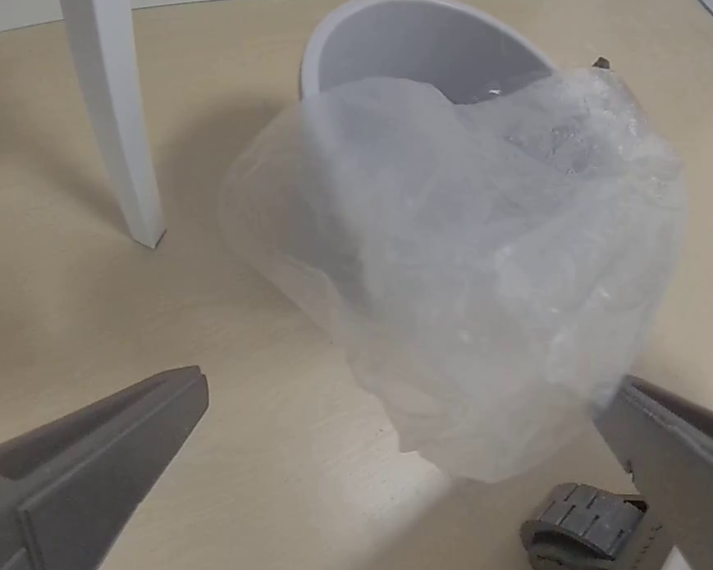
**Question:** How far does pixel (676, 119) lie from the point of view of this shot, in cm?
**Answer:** I'd estimate 80.4 cm.

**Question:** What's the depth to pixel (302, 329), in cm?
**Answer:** Close to 42.3 cm.

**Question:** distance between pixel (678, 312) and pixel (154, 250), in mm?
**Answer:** Roughly 735 mm in a straight line.

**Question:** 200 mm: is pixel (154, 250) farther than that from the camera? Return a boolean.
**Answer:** True

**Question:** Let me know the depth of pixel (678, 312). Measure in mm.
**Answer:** Pixel (678, 312) sits about 585 mm away.

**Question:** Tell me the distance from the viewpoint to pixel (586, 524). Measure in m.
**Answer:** I'd estimate 0.312 m.

